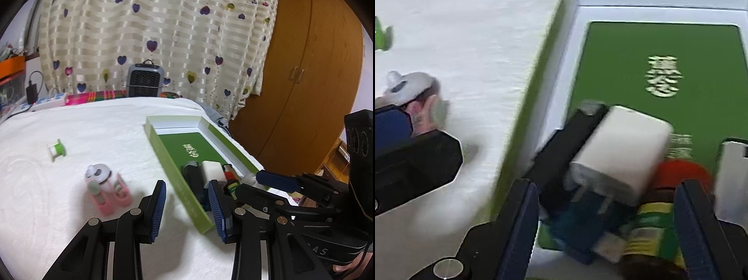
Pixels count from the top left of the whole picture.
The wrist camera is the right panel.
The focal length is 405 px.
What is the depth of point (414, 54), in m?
0.319
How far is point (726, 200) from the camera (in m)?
0.178
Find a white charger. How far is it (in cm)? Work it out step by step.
Location: (624, 155)
Edge pixels: (588, 138), (656, 168)
Apparent size = √((656 - 588)² + (168 - 138)²) = 74 px
Physical size ≈ 3.4 cm
Depth = focal length · physical size / apparent size = 405 · 3.4 / 74 = 18.6 cm
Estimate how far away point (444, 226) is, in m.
0.198
